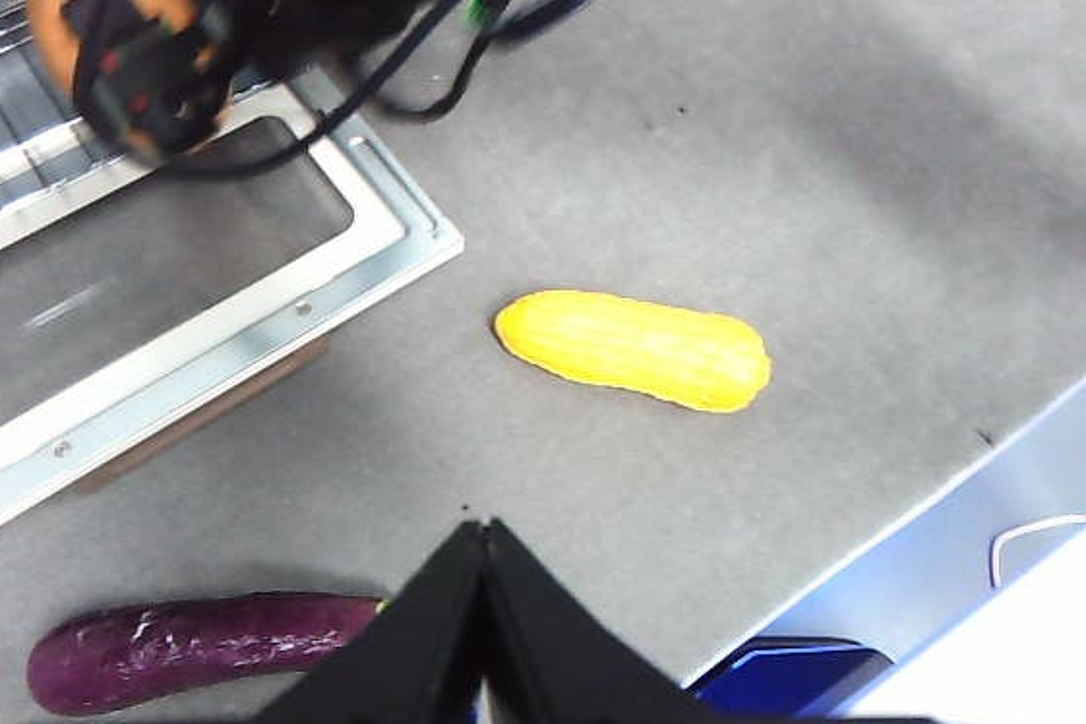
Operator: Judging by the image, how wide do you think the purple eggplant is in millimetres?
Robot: 34 mm
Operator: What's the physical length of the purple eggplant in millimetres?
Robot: 147 mm
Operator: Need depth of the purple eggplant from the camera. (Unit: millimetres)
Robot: 362 mm
